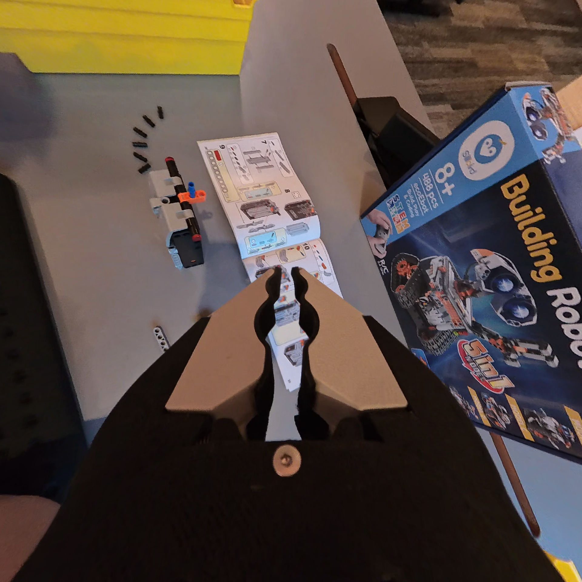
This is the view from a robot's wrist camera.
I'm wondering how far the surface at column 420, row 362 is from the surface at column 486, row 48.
316.2 cm
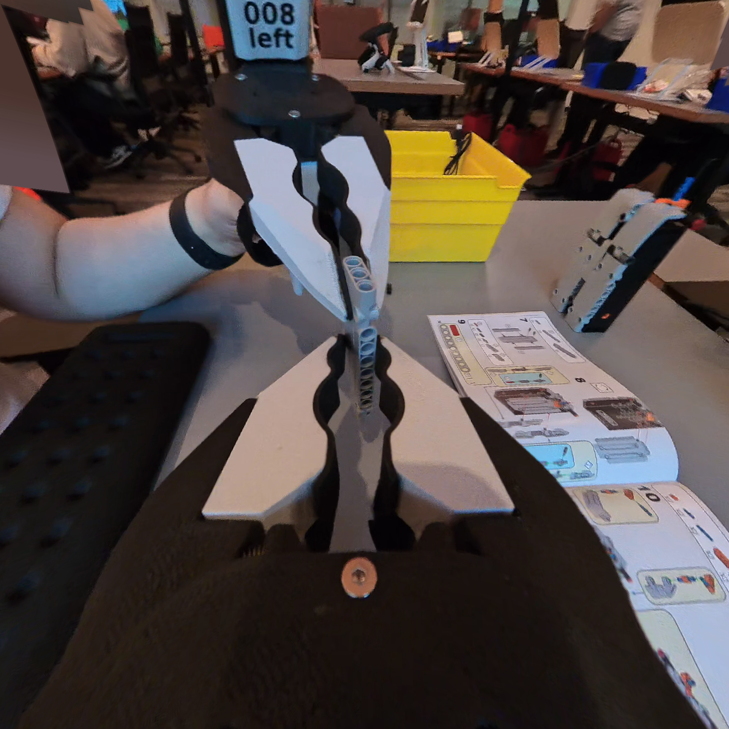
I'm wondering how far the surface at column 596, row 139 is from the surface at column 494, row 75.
174.7 cm
